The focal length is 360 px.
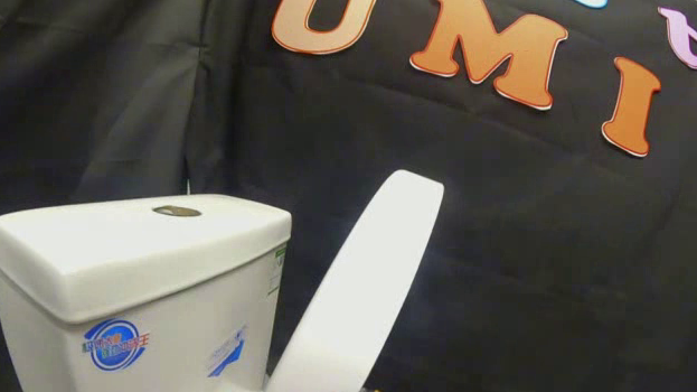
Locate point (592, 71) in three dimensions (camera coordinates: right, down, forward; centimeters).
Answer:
(73.1, -47.4, 84.5)

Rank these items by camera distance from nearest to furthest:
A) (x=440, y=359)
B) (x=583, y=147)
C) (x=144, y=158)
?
1. (x=583, y=147)
2. (x=440, y=359)
3. (x=144, y=158)

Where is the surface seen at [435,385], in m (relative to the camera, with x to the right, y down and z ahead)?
(0.308, 0.742, 1.056)

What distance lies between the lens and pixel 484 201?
3.216ft

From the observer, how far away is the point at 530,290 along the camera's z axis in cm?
94.8

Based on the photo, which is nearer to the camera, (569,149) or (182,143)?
(569,149)

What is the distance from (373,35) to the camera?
1050 mm

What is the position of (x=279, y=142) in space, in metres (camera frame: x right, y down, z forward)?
(-0.225, -0.207, 1.179)

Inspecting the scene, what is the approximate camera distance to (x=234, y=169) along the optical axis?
1.245 metres

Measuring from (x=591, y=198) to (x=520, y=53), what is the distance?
0.534m

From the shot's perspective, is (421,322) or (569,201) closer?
(569,201)

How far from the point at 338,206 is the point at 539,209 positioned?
0.610 m

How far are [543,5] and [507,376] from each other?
4.667 feet

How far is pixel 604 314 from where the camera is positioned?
0.864 meters

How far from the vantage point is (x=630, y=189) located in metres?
0.832

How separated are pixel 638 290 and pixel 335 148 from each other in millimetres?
1108

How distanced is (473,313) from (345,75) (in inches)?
36.89

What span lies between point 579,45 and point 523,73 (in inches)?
9.92

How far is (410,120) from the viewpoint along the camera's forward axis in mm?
1033

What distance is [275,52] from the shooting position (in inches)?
46.09

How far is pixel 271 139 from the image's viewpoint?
46.76 inches

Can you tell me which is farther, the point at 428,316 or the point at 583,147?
the point at 428,316

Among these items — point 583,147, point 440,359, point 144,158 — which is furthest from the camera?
point 144,158
